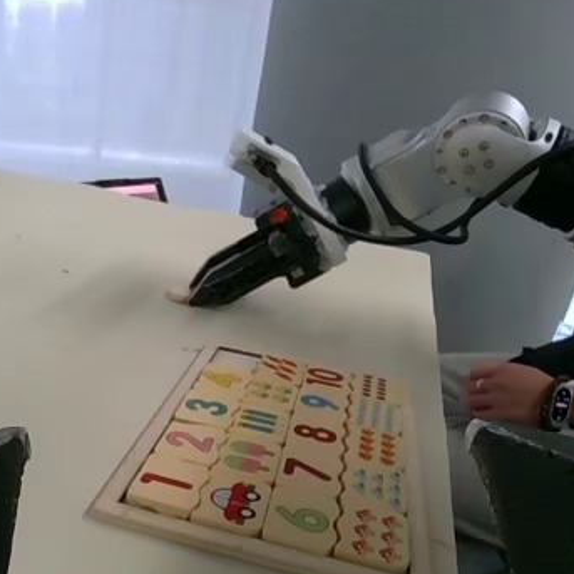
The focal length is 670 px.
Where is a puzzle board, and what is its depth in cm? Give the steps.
Position in the image: (276, 461)
Endpoints: (147, 426), (421, 496)
Apparent size = √((421 - 147)² + (496 - 426)²) = 283 px
Real size ≈ 13.1 cm
Distance = focal length · real size / apparent size = 670 · 13.1 / 283 = 31.0 cm
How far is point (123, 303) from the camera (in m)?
0.49
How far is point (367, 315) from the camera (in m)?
0.53
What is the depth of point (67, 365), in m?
0.39
